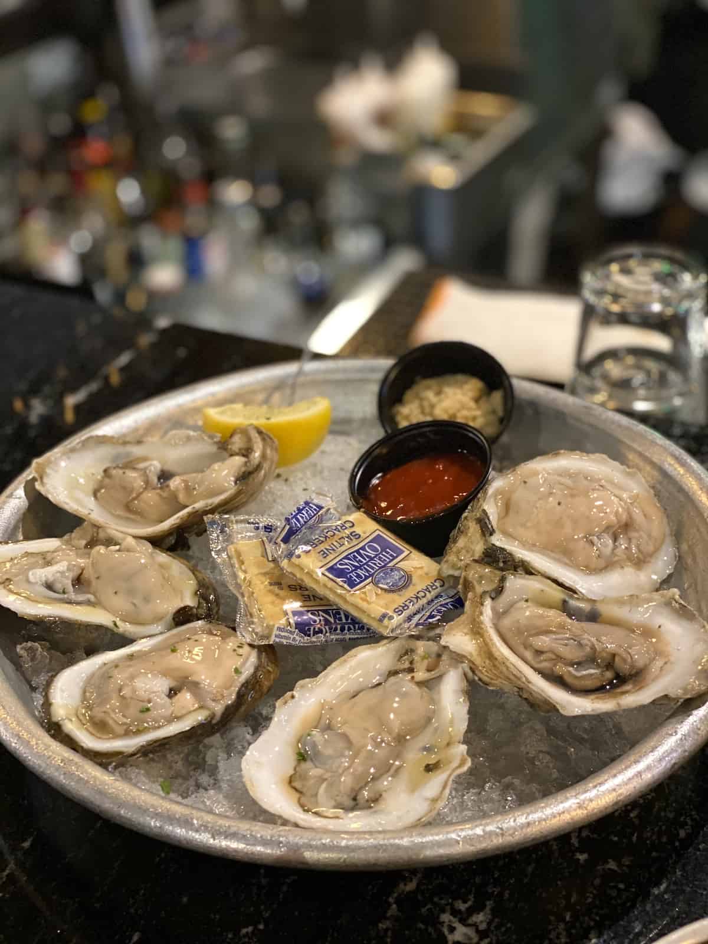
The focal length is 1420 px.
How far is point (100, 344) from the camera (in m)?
0.821
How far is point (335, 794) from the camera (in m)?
0.526
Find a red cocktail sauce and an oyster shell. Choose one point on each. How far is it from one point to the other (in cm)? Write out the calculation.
Red cocktail sauce: at (424, 485), depth ~ 64.5 cm
Oyster shell: at (157, 479), depth ~ 64.4 cm
Difference in the image plane ~ 12.1 cm
Depth difference = 64.5 - 64.4 = 0.1 cm
Distance = sqrt(difference in the image plane**2 + depth difference**2) = sqrt(12.1**2 + 0.1**2) = 12.1 cm
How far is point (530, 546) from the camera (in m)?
0.585
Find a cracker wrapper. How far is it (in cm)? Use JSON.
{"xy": [360, 567], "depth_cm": 58.5}
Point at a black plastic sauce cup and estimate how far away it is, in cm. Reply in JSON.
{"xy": [408, 451], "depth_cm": 66.1}
